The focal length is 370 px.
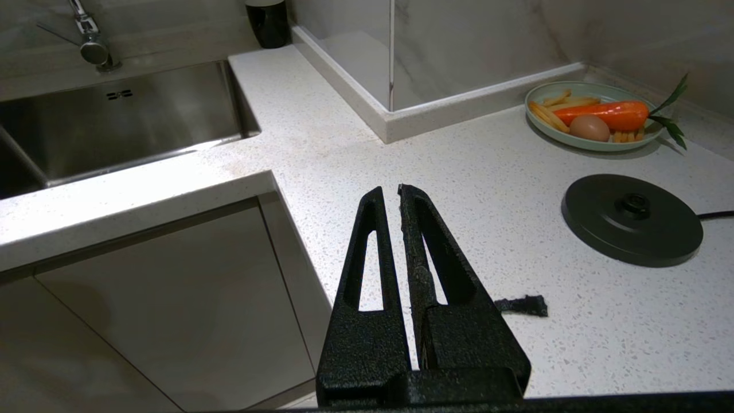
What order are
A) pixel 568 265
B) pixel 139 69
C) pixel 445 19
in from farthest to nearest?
pixel 139 69
pixel 445 19
pixel 568 265

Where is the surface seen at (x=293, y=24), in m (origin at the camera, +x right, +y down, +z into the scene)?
(-0.169, -0.427, 0.854)

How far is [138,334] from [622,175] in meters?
0.786

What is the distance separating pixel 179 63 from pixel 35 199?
46.8cm

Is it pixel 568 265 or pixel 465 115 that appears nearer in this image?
pixel 568 265

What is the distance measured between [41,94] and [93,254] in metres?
0.492

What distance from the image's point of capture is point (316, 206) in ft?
1.523

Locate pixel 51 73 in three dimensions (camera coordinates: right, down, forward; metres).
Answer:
(-0.688, -0.296, 0.805)

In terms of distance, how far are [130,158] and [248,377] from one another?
0.608 meters

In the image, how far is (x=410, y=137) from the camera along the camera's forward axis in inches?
22.42

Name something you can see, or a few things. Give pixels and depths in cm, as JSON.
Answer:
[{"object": "counter", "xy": [459, 172], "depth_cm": 49.9}]

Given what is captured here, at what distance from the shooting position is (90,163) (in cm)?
88.0

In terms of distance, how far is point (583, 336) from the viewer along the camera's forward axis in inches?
12.78

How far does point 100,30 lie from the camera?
78.1 centimetres

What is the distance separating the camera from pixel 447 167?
1.671ft

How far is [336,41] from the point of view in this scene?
0.652 metres

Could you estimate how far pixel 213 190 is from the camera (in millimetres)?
508

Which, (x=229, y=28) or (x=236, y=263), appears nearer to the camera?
(x=236, y=263)
